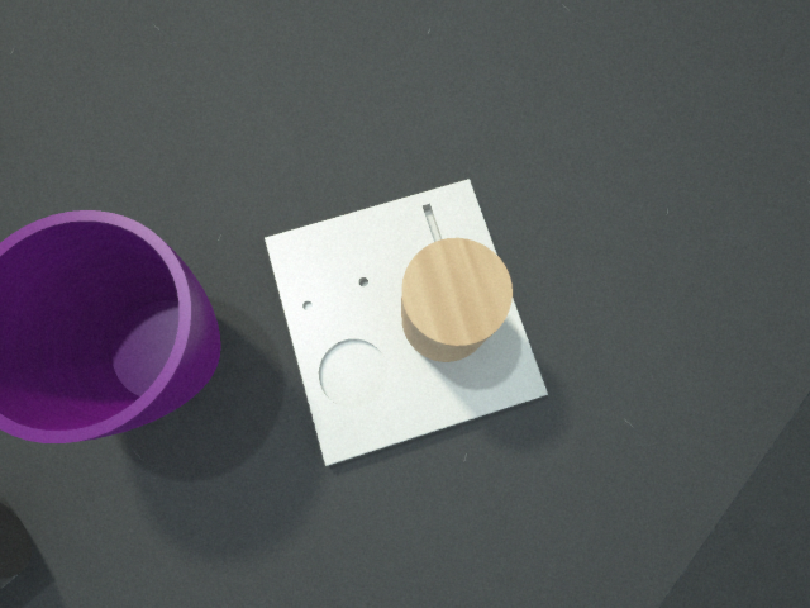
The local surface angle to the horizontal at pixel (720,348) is 0°.
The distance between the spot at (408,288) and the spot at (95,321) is 0.17 meters.
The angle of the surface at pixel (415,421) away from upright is 90°.
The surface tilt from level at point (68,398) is 79°.
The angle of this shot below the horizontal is 77°.
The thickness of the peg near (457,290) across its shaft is 0.05 meters.
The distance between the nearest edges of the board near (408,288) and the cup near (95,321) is 0.03 meters.
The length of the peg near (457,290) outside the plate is 0.06 meters.
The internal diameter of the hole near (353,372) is 0.04 meters.
